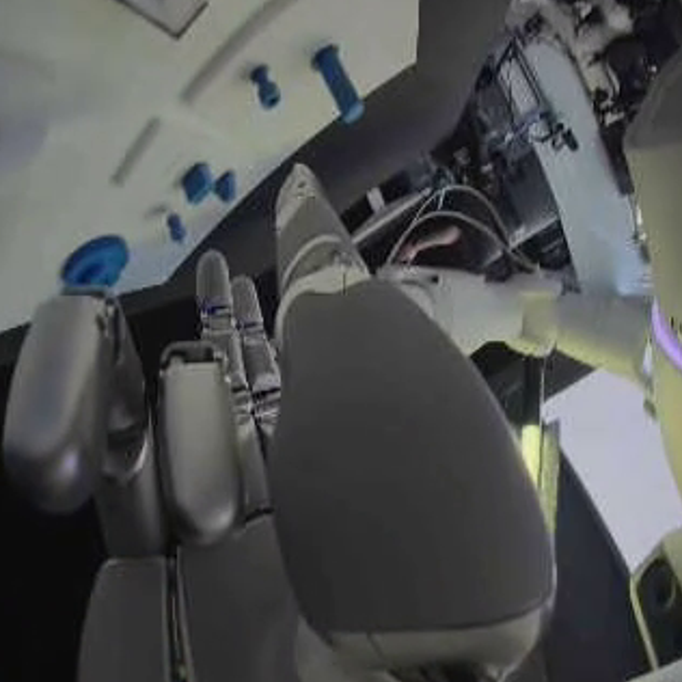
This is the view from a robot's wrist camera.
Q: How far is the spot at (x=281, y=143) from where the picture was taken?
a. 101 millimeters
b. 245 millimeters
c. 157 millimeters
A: b.
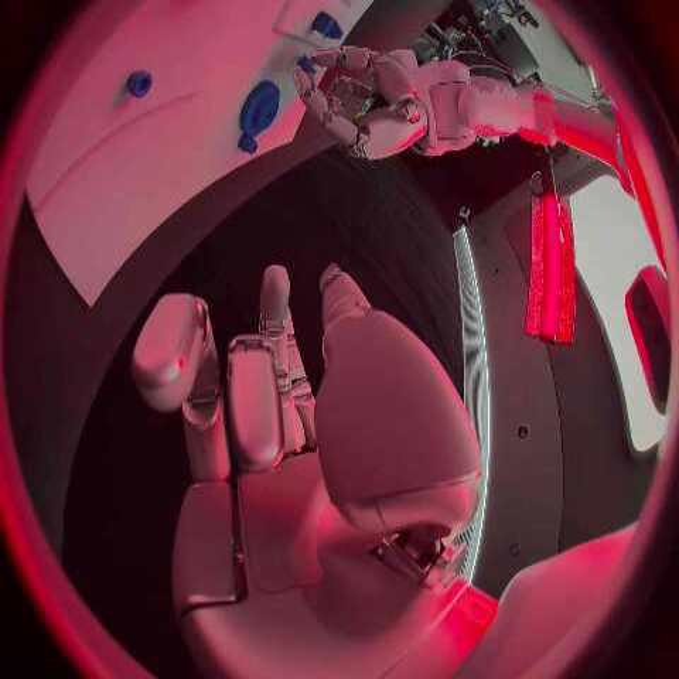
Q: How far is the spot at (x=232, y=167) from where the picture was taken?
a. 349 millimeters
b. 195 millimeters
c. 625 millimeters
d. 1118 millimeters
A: b.
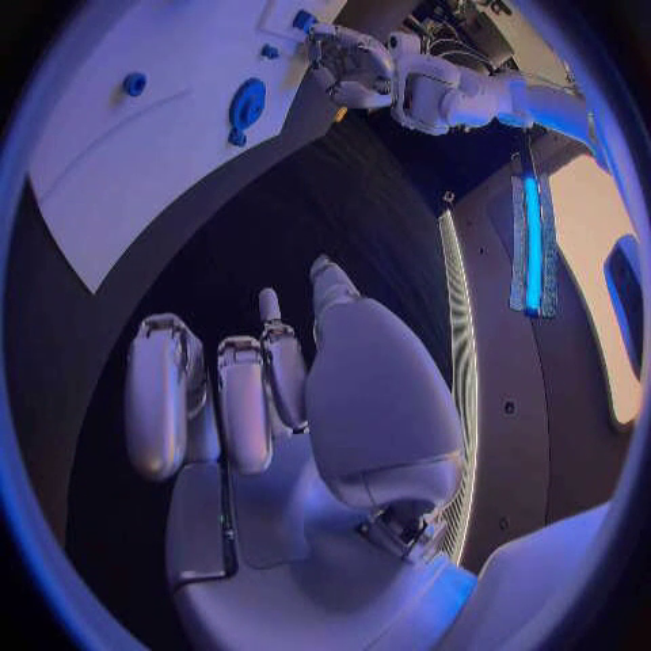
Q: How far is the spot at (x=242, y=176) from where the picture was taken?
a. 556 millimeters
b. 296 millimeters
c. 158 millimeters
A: b.
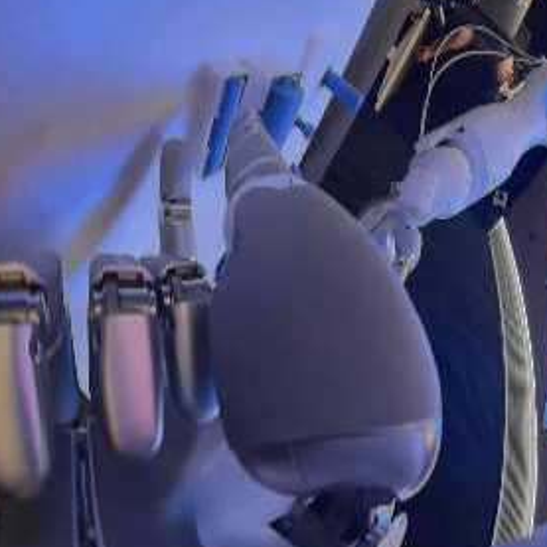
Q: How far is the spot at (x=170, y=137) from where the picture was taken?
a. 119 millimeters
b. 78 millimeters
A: a.
